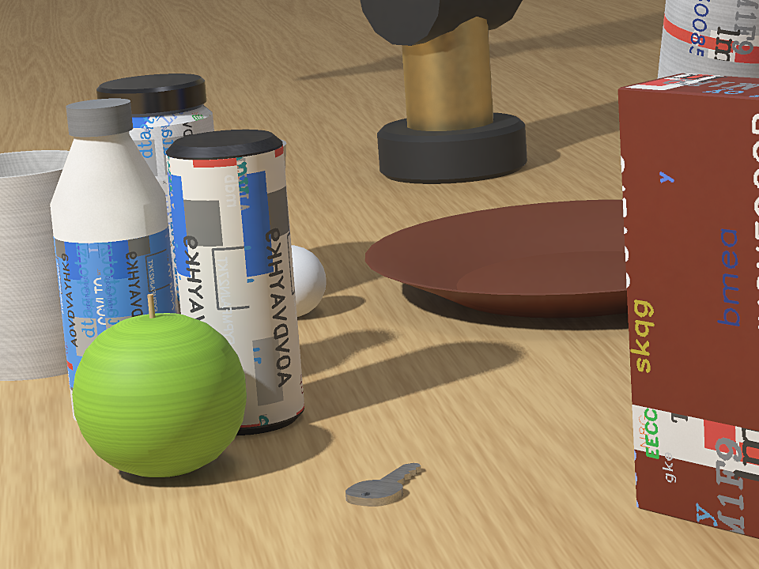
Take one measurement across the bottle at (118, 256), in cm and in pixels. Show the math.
True size ~ 5.4 cm
Edge pixels: (56, 263), (170, 251)
Apparent size = sqrt((170 - 56)**2 + (263 - 251)**2) = 115 px
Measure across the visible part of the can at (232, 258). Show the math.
True size ~ 13.9 cm
Edge pixels: (222, 130), (248, 434)
Apparent size = sqrt((248 - 222)**2 + (434 - 130)**2) = 305 px
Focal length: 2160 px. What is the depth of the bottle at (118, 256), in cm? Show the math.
Distance from the camera = focal length * true size / apparent size = 2160 * 5.4 / 115 = 101.4 cm
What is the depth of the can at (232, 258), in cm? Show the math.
Distance from the camera = focal length * true size / apparent size = 2160 * 13.9 / 305 = 98.4 cm
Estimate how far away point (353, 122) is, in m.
1.841
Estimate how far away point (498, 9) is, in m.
1.557
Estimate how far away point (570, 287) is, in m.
1.202
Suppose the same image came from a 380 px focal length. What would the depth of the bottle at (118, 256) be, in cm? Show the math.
Distance from the camera = focal length * true size / apparent size = 380 * 5.4 / 115 = 17.8 cm
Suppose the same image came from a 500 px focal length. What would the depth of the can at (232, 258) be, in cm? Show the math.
Distance from the camera = focal length * true size / apparent size = 500 * 13.9 / 305 = 22.8 cm
